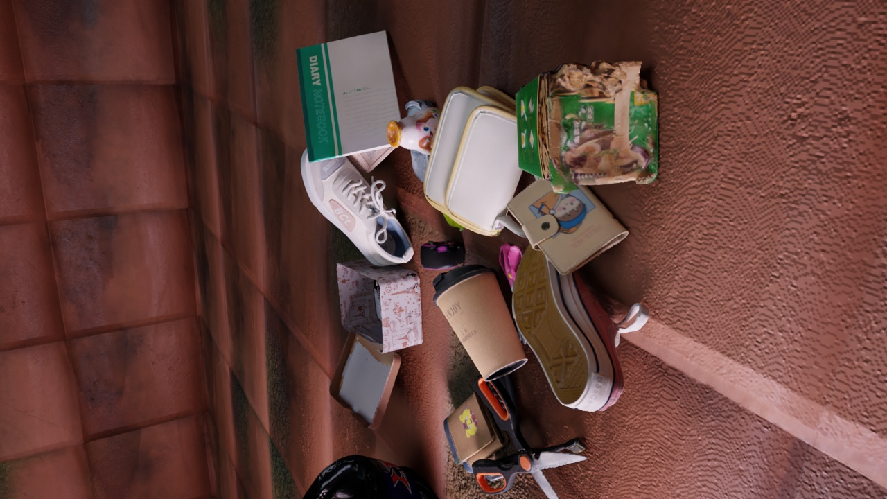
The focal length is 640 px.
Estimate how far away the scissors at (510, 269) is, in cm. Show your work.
Edges: (519, 248), (523, 344)
Real size across the line of sight ≈ 12.4 cm
Apparent size = √((523 − 519)² + (344 − 248)²) = 96 px
Depth = focal length × real size / apparent size = 640 × 12.4 / 96 = 82.7 cm
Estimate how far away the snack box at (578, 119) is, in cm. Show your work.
Edges: (517, 127), (658, 127)
Real size across the line of sight ≈ 13.9 cm
Apparent size = 658 − 517 = 141 px
Depth = focal length × real size / apparent size = 640 × 13.9 / 141 = 63.1 cm
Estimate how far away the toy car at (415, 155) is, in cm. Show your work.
Edges: (430, 101), (419, 180)
Real size across the line of sight ≈ 11.9 cm
Apparent size = √((430 − 419)² + (180 − 101)²) = 80 px
Depth = focal length × real size / apparent size = 640 × 11.9 / 80 = 95.2 cm
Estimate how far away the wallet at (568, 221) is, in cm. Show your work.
Edges: (529, 184), (596, 257)
Real size across the line of sight ≈ 10.5 cm
Apparent size = √((596 − 529)² + (257 − 184)²) = 99 px
Depth = focal length × real size / apparent size = 640 × 10.5 / 99 = 67.9 cm
